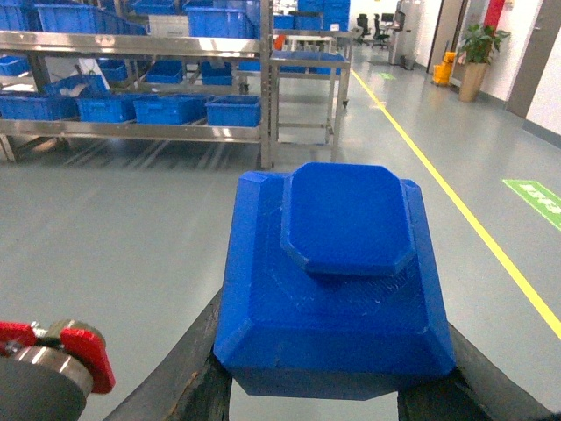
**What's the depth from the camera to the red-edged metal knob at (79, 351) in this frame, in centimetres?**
Close to 36.7 cm.

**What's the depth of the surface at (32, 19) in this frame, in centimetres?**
Close to 215.3 cm.

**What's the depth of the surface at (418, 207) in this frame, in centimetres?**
Close to 8.1 cm.

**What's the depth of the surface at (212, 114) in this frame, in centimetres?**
Close to 239.0 cm.

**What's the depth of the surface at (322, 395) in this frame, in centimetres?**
Close to 8.0 cm.

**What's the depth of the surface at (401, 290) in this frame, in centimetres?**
Close to 6.8 cm.

